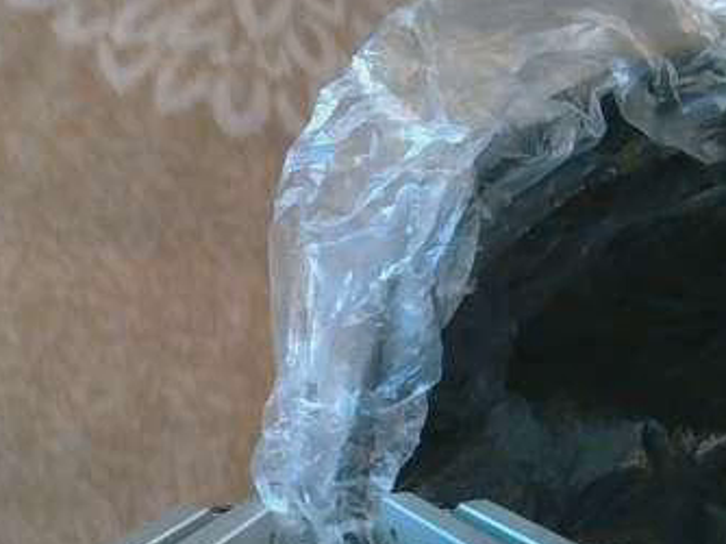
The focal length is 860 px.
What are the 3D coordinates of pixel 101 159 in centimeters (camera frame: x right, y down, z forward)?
(-16.7, -7.2, 53.5)

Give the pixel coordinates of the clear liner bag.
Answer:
(387,266)

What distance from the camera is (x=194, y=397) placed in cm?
47.5

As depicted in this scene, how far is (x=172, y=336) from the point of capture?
0.489 meters

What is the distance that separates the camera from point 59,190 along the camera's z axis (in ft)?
1.694

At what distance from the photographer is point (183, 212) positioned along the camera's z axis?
532mm

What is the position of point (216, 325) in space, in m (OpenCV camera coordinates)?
(-0.087, 0.031, 0.500)

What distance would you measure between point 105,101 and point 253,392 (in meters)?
0.224

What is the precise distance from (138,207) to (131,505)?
186mm

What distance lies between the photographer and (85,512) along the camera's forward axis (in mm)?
428

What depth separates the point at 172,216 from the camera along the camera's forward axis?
529mm

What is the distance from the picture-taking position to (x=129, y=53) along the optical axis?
1.915ft

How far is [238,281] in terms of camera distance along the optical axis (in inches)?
20.41
